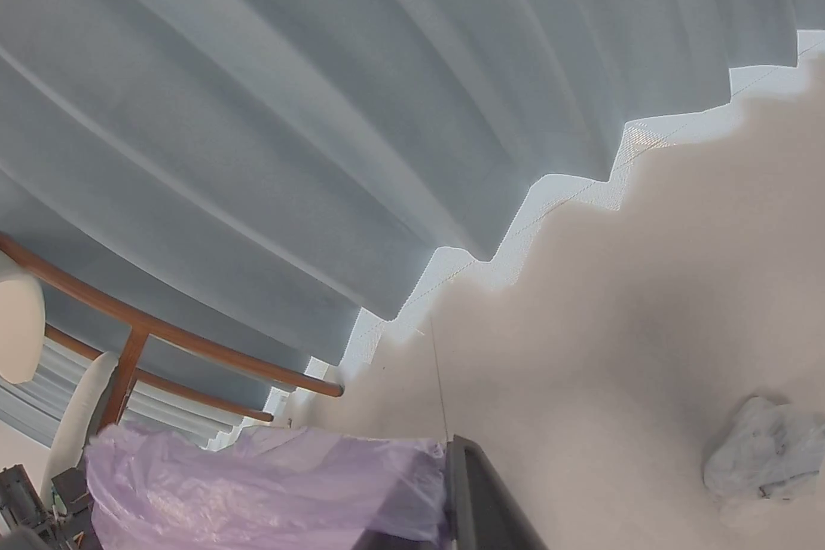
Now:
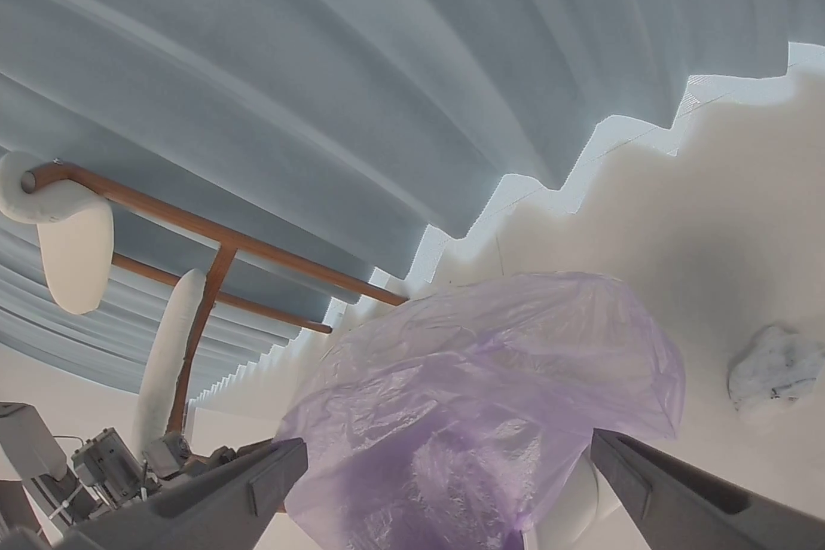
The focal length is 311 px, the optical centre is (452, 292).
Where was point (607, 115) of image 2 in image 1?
[540, 174]
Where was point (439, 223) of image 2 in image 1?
[366, 305]
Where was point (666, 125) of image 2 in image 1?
[604, 177]
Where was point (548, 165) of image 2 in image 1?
[473, 236]
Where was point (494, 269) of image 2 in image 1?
[428, 353]
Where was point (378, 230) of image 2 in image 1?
[305, 313]
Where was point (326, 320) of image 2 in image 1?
[267, 408]
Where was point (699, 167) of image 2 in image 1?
[645, 219]
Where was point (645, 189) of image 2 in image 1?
[586, 251]
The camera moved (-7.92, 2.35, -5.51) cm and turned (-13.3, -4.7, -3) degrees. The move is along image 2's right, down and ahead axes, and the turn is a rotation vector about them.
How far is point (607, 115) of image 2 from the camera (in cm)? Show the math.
In image 1: (540, 174)
Lens distortion: too large to triangulate
Depth ≈ 47.0 cm
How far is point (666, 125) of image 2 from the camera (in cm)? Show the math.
In image 1: (604, 177)
Lens distortion: too large to triangulate
Depth ≈ 39.5 cm
